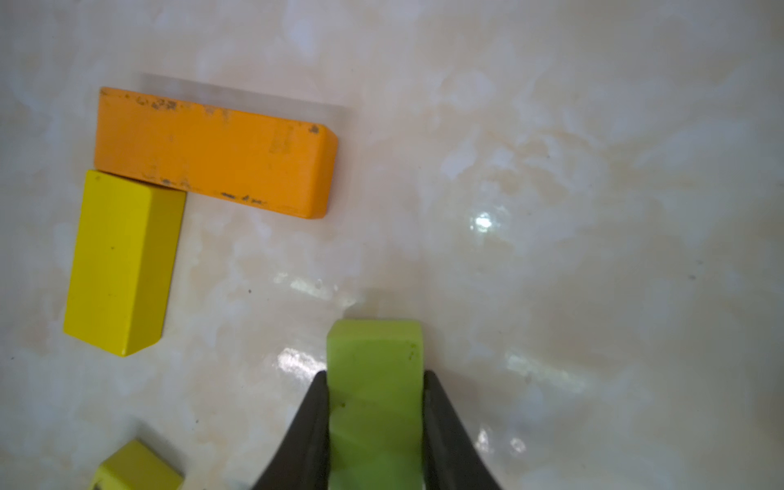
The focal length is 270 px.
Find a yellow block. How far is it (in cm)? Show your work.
Location: (132, 213)
Opposite edges: (106, 350), (136, 181)
Span in the image = √((136 - 106)² + (350 - 181)²) = 172 px
Actual span ≈ 6.0 cm
Distance from the camera = focal length · actual span / span in the image = 270 · 6.0 / 172 = 9.4 cm
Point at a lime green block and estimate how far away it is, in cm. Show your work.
Location: (374, 349)
Opposite edges: (329, 404), (421, 404)
Span in the image = 421 - 329 = 92 px
Actual span ≈ 2.7 cm
Distance from the camera = focal length · actual span / span in the image = 270 · 2.7 / 92 = 7.9 cm
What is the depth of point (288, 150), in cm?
8.8
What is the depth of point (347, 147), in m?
0.099
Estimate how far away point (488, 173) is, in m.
0.092
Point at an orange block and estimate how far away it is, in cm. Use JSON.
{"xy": [257, 160], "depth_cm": 8.9}
